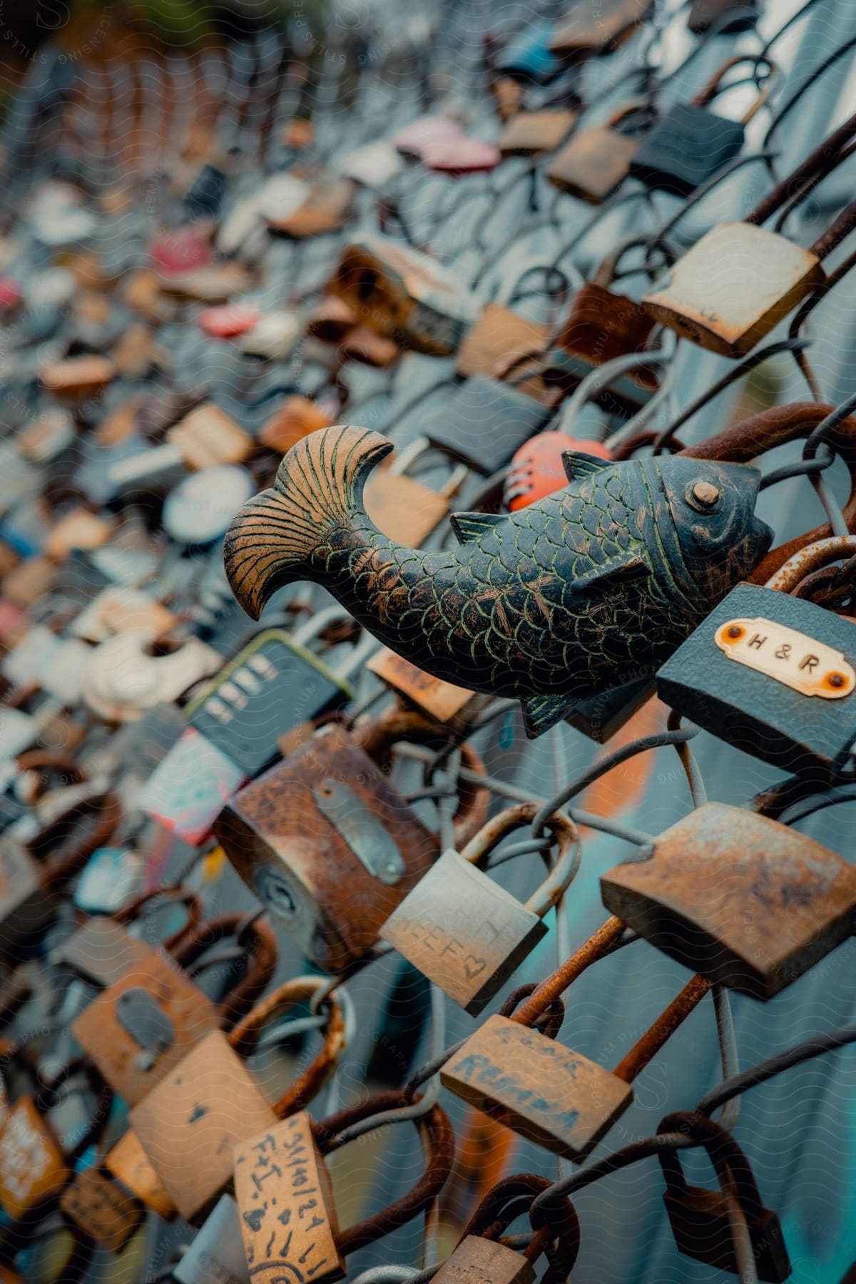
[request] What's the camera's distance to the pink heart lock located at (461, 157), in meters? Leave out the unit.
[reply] 0.778
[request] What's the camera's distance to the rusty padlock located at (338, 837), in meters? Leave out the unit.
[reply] 0.456
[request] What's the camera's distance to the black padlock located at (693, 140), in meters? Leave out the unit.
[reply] 0.589
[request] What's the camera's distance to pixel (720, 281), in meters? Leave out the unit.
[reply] 0.470
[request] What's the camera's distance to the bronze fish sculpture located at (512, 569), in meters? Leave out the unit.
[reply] 0.374
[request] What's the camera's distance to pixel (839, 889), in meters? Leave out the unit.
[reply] 0.336
